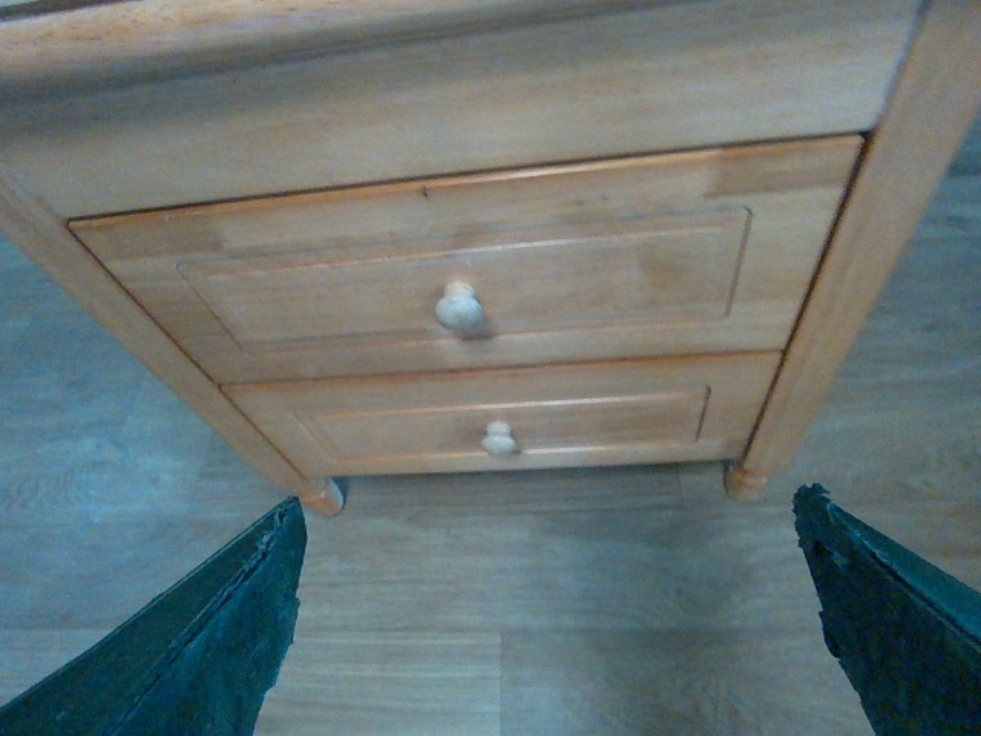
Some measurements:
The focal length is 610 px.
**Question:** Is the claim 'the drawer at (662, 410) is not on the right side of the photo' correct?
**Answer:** No.

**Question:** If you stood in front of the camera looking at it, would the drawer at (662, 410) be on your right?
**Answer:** No.

